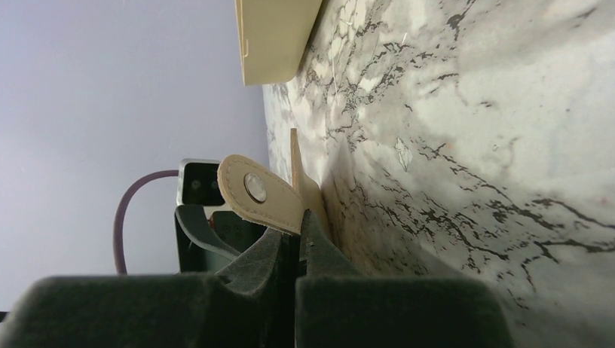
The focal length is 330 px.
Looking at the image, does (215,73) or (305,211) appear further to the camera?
(215,73)

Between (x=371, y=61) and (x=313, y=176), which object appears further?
(x=313, y=176)

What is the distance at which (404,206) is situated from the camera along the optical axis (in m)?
0.109

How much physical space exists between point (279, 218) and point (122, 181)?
2.400ft

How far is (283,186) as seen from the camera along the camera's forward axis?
12.1 cm

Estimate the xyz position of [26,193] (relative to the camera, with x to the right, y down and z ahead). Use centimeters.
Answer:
(-59.2, 4.2, 69.0)

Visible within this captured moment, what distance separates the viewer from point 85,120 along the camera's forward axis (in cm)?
68.1

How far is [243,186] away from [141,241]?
769 mm

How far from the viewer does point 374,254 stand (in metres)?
0.142

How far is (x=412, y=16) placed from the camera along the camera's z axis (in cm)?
9.1

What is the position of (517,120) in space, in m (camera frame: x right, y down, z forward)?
(0.039, -0.010, 0.060)

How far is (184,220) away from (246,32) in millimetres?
145

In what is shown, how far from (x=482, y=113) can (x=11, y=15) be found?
85.7 cm

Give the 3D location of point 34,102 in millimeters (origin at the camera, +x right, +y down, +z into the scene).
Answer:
(-548, -143, 657)

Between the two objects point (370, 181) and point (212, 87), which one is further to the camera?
point (212, 87)

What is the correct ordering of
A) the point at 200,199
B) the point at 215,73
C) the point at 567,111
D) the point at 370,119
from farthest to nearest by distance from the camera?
the point at 215,73 > the point at 200,199 > the point at 370,119 > the point at 567,111

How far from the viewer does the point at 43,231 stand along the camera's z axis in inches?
28.03

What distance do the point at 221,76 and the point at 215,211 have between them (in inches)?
19.29

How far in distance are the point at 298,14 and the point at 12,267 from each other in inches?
34.96

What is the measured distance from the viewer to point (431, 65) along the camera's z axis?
0.280 feet

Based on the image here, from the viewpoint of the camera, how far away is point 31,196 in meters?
0.693

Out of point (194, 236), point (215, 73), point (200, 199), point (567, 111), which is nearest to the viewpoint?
point (567, 111)

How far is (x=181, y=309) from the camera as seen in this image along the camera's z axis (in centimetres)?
3.2
